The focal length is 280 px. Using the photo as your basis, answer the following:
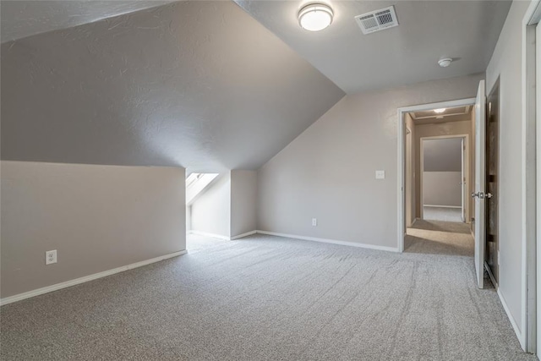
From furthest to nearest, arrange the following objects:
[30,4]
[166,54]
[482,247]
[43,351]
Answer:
[482,247]
[166,54]
[43,351]
[30,4]

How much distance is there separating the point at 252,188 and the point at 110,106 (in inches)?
117

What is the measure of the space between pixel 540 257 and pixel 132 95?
2890 mm

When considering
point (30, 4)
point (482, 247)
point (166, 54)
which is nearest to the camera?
point (30, 4)

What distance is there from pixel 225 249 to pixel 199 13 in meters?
2.87

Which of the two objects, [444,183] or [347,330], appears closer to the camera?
[347,330]

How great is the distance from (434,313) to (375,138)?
7.96ft

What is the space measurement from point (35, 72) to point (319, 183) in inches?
139

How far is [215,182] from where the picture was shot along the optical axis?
15.3 feet

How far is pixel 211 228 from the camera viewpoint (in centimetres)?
476

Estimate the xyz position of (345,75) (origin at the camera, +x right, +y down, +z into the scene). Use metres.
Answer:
(0.90, -1.26, 3.34)

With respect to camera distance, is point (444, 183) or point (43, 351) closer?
point (43, 351)

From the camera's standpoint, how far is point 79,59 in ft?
5.87

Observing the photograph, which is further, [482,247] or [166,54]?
[482,247]

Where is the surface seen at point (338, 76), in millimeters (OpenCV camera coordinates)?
(826, -1262, 3375)

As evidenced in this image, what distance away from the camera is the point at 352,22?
2.19 meters

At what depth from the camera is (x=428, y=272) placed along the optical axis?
2906 millimetres

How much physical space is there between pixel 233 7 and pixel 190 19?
0.33 m

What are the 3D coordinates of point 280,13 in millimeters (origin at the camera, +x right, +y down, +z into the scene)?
(73, -1245, 2078)

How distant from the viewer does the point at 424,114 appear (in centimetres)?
550

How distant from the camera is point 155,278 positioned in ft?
9.10

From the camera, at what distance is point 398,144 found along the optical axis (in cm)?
371

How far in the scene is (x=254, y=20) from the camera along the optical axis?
86.6 inches
